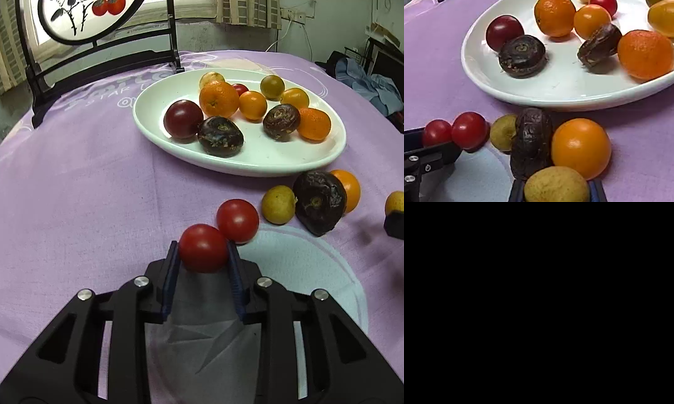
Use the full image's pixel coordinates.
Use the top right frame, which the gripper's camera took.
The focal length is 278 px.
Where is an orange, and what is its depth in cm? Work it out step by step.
Pixel: (581, 148)
Opposite edges: (553, 133), (610, 161)
Span in the image = √((610 - 553)² + (161 - 133)²) = 64 px
Real span ≈ 3.8 cm
Distance = focal length · real span / span in the image = 278 · 3.8 / 64 = 16.5 cm
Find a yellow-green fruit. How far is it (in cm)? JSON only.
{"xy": [557, 194], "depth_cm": 11.4}
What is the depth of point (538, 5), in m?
0.26
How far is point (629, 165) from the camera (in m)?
0.17
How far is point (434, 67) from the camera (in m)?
0.32
